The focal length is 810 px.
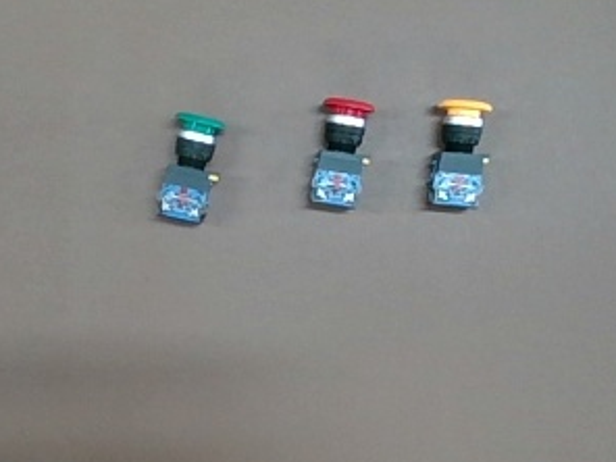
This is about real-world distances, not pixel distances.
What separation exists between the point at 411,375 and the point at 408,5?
0.280 metres

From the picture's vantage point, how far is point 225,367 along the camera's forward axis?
62.3 cm

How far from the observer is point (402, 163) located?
2.068 feet

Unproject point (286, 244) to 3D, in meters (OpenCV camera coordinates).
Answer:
(-0.018, 0.012, 0.626)

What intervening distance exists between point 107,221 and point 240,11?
187 millimetres

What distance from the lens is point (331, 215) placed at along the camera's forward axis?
62.8 cm

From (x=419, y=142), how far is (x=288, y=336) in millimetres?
178

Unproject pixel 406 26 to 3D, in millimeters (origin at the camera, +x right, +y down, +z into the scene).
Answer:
(72, -151, 630)

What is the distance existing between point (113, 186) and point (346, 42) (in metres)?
0.207

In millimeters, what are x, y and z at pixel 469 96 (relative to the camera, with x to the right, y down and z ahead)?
(120, -99, 633)

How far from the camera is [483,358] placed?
24.93 inches

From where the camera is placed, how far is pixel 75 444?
0.617 metres

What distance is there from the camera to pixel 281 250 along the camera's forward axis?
0.626 meters

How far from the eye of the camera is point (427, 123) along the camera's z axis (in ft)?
2.071

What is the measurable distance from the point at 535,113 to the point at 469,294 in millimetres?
145

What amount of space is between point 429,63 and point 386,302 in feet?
0.600

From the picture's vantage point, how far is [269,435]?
0.625 metres

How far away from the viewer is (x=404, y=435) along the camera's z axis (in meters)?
0.630
